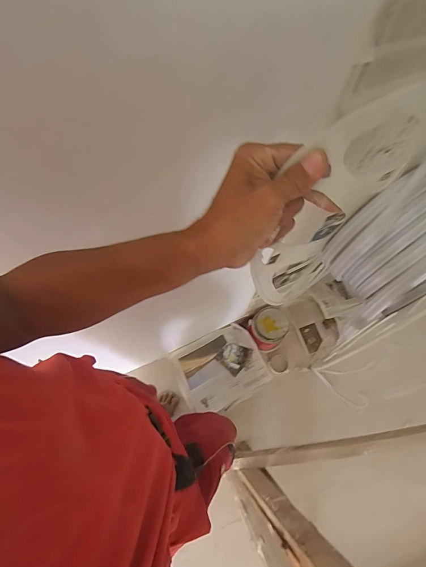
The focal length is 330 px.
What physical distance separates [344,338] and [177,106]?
1349 mm

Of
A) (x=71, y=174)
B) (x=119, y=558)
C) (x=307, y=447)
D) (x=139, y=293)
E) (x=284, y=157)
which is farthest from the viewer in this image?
(x=307, y=447)

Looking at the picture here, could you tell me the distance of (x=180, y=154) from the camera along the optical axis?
0.470 m

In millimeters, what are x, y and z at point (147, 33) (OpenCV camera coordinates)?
(-56, -211, 276)

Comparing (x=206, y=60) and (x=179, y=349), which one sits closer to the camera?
(x=206, y=60)

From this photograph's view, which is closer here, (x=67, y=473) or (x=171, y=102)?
(x=67, y=473)

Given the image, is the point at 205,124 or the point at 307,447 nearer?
the point at 205,124

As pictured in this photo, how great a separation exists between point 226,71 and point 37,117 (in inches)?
10.24

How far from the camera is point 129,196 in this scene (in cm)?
64.2

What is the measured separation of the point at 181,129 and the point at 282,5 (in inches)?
6.53

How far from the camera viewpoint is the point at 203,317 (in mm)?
1245

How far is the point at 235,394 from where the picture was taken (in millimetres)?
1278

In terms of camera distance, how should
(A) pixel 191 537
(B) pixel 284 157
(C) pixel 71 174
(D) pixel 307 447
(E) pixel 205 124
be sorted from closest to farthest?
1. (B) pixel 284 157
2. (E) pixel 205 124
3. (A) pixel 191 537
4. (C) pixel 71 174
5. (D) pixel 307 447

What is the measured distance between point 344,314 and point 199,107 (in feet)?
4.200

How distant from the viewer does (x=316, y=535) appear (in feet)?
2.150

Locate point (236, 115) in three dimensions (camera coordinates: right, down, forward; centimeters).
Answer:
(3.1, -22.0, 42.9)

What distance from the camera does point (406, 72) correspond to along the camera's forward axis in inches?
17.75

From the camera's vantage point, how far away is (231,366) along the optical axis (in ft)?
4.327

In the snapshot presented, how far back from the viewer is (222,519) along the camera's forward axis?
1.187 metres

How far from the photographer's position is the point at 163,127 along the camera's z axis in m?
0.409

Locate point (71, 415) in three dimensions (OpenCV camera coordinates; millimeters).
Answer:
(-133, 124, 307)

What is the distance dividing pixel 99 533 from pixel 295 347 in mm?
1300

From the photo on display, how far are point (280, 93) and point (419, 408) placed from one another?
1497mm
